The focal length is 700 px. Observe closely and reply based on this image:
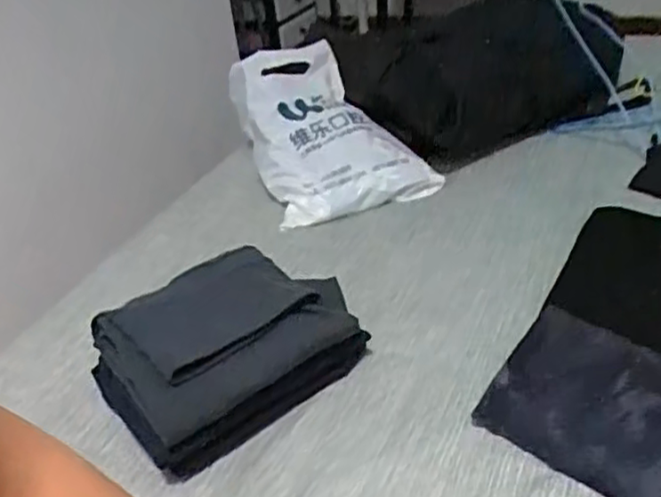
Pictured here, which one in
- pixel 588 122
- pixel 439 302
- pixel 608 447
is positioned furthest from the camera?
pixel 588 122

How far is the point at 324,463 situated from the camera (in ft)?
1.961

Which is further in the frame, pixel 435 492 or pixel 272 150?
pixel 272 150

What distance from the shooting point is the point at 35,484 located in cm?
33.3

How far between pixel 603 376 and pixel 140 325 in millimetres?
395

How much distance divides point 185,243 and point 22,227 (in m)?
0.280

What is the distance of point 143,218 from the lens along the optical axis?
1.014 meters

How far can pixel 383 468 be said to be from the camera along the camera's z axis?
583 mm

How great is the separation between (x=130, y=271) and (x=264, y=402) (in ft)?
1.525

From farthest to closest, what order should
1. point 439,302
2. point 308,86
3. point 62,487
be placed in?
point 308,86 → point 439,302 → point 62,487

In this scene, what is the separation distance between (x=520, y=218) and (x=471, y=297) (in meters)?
0.185

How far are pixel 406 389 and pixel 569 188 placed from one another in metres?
0.454

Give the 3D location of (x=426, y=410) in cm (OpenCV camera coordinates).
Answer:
(8.6, 14.4, 62.6)

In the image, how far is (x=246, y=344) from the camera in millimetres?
606

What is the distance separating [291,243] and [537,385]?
40.6cm

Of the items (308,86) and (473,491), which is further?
(308,86)

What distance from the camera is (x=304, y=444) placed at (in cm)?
61.5

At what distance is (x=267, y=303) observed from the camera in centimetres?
65.1

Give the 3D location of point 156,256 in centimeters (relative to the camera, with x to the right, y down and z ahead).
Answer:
(-24.8, 1.1, 99.3)

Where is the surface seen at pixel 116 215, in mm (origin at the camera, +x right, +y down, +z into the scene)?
(-314, -49, 1027)

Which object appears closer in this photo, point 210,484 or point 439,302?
point 210,484

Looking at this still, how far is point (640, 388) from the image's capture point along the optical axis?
569 mm

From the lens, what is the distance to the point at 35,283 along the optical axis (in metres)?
1.037
